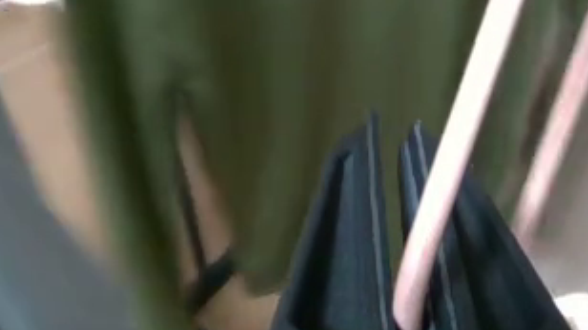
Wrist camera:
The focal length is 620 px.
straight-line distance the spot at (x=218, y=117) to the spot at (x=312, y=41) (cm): 10
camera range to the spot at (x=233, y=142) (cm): 55
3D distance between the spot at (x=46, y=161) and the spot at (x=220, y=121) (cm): 83
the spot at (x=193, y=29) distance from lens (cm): 45
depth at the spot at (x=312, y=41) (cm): 50
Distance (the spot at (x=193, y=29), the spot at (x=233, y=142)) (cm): 12
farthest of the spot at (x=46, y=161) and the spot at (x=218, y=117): spot at (x=46, y=161)
